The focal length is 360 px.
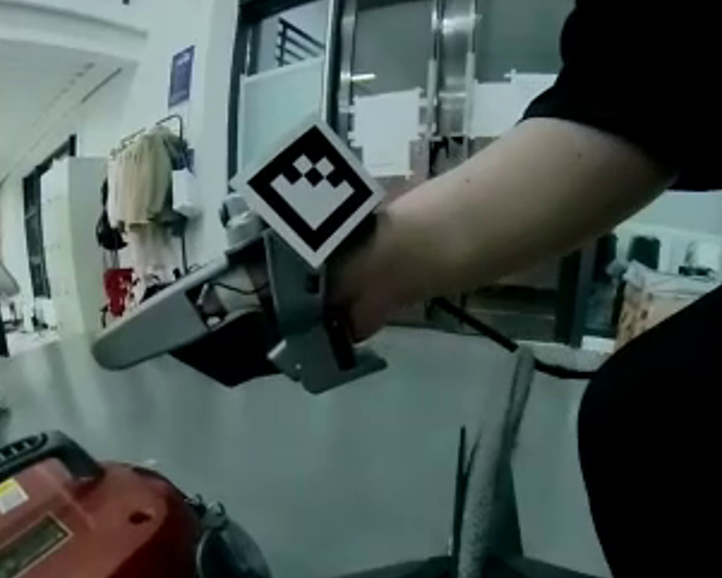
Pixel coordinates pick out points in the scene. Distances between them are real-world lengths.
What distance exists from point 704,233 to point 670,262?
25.4 centimetres

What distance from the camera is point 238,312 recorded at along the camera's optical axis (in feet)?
0.763

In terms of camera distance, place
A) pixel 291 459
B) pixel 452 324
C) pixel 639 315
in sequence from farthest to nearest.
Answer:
pixel 452 324 > pixel 639 315 > pixel 291 459

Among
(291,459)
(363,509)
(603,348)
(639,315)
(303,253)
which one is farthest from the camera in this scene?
(603,348)

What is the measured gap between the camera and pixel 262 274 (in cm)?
22.7

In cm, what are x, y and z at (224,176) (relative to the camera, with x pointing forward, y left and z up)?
(288.6, 105.0, 87.3)

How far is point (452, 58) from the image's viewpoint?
6.674ft

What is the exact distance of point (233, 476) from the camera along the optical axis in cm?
88.1

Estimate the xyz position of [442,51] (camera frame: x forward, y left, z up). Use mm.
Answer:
(2060, -404, 1441)

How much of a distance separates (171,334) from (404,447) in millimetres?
890

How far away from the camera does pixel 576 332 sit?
181.0cm

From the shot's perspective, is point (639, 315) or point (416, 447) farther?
point (639, 315)

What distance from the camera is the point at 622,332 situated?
4.875ft

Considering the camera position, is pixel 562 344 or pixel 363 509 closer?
pixel 363 509

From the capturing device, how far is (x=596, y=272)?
1.795 meters

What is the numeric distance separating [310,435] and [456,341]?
1.183 metres

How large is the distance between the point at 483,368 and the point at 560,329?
677 millimetres

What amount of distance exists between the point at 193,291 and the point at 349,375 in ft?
0.376

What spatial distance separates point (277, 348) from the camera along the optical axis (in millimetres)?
246

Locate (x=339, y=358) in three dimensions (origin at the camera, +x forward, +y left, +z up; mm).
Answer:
(253, 16, -47)

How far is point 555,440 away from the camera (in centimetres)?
92.2

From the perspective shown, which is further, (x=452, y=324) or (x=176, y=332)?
(x=452, y=324)

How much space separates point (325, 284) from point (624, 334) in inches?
69.03
